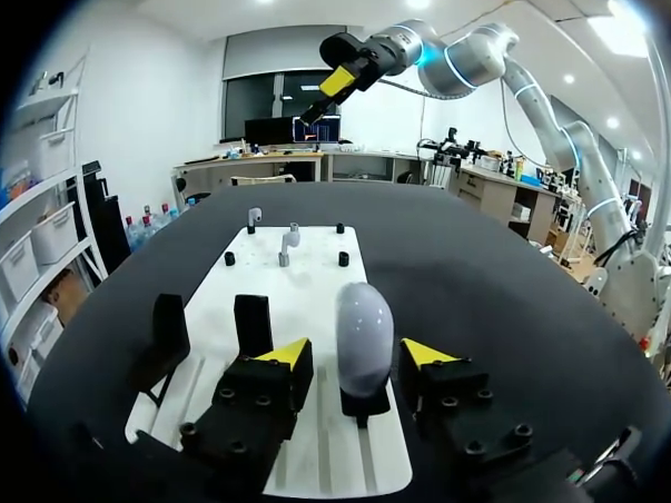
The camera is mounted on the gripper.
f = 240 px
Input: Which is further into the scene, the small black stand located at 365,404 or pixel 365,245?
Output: Farther: pixel 365,245
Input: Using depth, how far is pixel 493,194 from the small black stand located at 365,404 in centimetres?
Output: 190.2 centimeters
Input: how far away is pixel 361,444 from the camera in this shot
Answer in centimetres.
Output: Somewhere near 8.4 centimeters.
